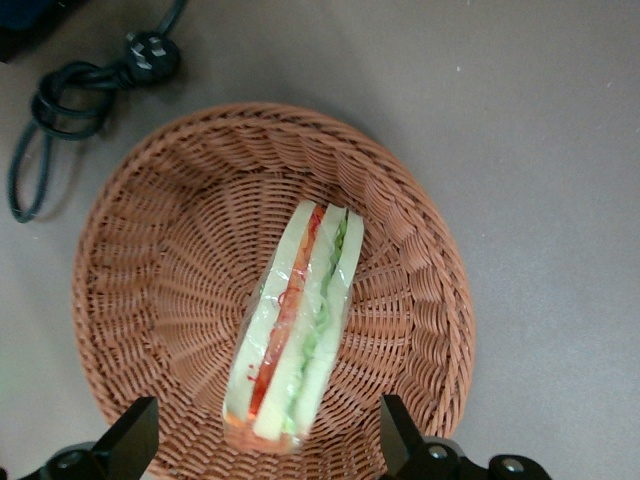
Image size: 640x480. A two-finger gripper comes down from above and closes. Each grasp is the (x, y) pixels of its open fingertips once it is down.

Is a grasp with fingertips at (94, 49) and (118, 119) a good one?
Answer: Yes

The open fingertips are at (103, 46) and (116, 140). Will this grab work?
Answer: Yes

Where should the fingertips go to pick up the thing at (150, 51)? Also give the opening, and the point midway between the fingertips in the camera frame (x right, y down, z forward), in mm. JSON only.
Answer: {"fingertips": [[96, 48], [124, 109]], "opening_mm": 58, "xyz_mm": [-178, -140, 325]}

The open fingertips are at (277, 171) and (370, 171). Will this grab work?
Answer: No

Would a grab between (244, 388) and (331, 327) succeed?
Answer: No

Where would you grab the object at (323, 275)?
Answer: [[232, 351], [344, 367]]

